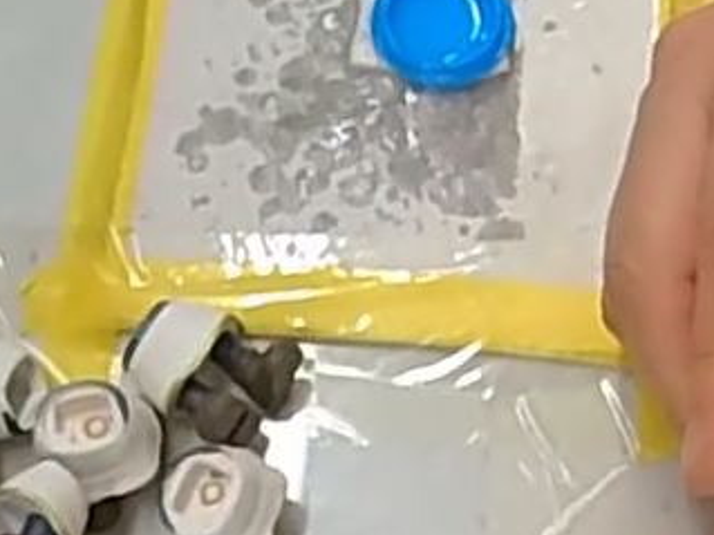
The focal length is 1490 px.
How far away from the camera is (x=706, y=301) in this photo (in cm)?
23.5

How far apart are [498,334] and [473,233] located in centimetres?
2.2

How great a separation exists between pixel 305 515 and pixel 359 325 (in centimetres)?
4.0

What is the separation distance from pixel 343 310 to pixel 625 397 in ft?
0.19

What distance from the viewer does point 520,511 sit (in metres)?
0.29

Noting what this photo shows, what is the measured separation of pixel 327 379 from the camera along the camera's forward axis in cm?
29.8

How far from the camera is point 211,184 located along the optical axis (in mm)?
315

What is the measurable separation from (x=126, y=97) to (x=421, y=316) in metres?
0.08

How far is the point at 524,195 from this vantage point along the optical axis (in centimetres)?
30.9

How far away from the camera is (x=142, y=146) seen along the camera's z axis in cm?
31.8

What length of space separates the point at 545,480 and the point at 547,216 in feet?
0.18

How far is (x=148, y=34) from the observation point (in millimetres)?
329

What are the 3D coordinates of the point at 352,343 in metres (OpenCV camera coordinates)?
(-0.001, 0.015, 0.300)

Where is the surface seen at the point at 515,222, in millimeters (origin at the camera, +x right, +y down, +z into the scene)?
(33, -9, 307)

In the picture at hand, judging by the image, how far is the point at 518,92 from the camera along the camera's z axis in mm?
318

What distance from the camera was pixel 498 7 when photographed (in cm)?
31.7

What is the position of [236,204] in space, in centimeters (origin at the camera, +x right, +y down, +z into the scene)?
(-2.5, -1.3, 31.3)

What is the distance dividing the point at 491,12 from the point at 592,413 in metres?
0.09
